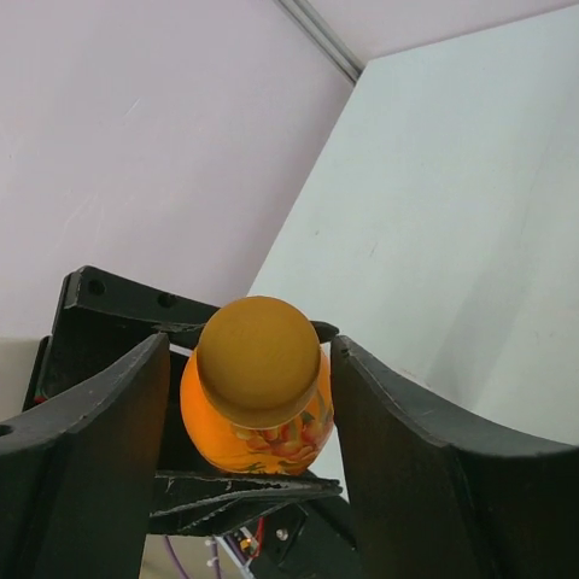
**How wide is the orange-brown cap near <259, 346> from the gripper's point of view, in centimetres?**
Maybe 3.8 cm.

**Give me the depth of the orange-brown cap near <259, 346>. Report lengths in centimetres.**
It's roughly 14.6 cm from the lens.

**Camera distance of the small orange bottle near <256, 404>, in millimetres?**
Estimated at 140 mm.

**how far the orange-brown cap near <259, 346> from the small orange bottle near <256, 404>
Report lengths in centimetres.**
About 1.8 cm, straight-line.

